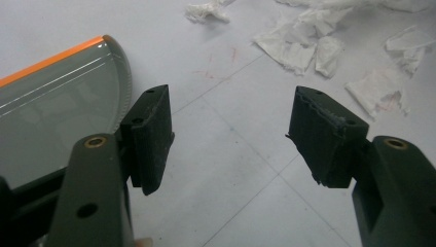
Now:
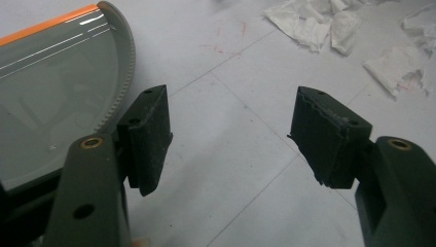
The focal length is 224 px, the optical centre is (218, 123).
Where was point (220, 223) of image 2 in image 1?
[204, 237]
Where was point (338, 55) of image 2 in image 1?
[322, 77]
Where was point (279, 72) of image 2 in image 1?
[264, 96]
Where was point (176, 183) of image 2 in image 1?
[166, 200]
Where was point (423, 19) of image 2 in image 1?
[405, 40]
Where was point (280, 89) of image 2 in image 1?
[264, 111]
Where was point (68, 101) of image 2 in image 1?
[75, 126]
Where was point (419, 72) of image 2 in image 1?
[398, 93]
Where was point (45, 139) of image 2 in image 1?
[55, 160]
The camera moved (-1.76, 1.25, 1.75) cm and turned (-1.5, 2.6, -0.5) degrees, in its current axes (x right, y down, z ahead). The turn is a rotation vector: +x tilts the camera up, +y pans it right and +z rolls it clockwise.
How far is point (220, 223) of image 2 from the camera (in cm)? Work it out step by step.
Same point in image 1: (204, 237)
Lens distortion: small
With the camera's turn undone = (204, 237) rotated by (1.5, -2.6, 0.5) degrees = (193, 230)
Disparity in x = 193 - 220 = -27 px
Pixels from centre = 193 - 218 = -25 px
Depth = (focal length · move right - pixels from centre · move ahead) / disparity = (224 · (-1.76) - (-25) · 1.75) / (-27) = (-394.24 - (-43.75)) / (-27) = -350.49 / (-27) = 13.0 cm
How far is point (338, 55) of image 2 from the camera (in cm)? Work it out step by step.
Same point in image 1: (322, 77)
Lens distortion: small
With the camera's turn undone = (322, 77) rotated by (1.5, -2.6, 0.5) degrees = (311, 73)
Disparity in x = 311 - 338 = -27 px
Pixels from centre = 311 - 218 = 93 px
Depth = (focal length · move right - pixels from centre · move ahead) / disparity = (224 · (-1.76) - 93 · 1.75) / (-27) = (-394.24 - 162.75) / (-27) = -556.99 / (-27) = 20.6 cm
